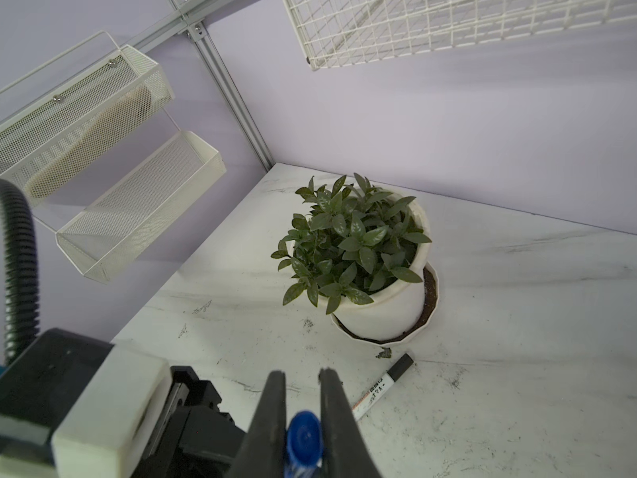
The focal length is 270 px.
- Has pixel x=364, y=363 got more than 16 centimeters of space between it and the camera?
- yes
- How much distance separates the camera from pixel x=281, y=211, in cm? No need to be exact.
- Somewhere near 65 centimeters.
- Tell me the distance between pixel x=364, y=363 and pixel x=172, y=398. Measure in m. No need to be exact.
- Approximately 0.27 meters.
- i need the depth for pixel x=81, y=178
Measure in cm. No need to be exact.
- Roughly 50 centimeters.
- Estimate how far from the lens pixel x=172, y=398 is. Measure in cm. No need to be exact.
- Around 16 centimeters.
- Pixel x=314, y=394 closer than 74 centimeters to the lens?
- yes
